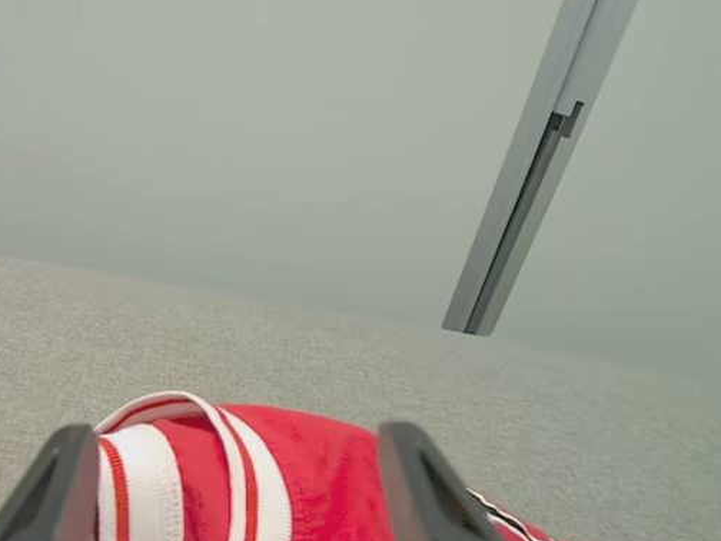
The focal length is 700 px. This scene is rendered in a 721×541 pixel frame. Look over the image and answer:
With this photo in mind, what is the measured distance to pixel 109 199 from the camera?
71.0 centimetres

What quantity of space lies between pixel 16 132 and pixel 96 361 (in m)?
0.428

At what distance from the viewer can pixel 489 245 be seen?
31.82 inches

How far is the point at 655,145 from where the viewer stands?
79.5 centimetres

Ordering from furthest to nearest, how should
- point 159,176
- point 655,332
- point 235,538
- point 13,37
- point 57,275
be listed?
point 655,332, point 159,176, point 13,37, point 57,275, point 235,538

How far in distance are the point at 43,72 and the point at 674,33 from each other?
59.6 cm

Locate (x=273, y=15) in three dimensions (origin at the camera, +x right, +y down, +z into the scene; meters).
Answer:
(-0.080, -0.228, 0.678)

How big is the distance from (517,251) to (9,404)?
24.79 inches

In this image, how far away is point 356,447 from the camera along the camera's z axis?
0.216m

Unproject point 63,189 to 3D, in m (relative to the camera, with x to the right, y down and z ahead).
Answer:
(-0.297, -0.083, 0.699)

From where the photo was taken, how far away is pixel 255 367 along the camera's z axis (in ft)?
1.220

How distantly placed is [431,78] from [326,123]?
0.106m

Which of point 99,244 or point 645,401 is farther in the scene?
point 99,244

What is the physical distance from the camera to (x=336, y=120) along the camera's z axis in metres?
0.724

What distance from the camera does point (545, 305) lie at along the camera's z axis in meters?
0.853

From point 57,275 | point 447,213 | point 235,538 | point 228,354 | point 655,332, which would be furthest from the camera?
point 655,332

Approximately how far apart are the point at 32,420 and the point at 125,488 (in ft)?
0.438

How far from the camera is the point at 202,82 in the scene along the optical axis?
27.03 inches

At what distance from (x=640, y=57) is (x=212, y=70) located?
1.350 ft

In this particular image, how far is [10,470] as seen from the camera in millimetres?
246

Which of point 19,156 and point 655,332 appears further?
point 655,332

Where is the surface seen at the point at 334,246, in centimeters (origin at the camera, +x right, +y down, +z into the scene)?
(-2.9, -2.3, 77.2)

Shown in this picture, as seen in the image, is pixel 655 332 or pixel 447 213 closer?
pixel 447 213
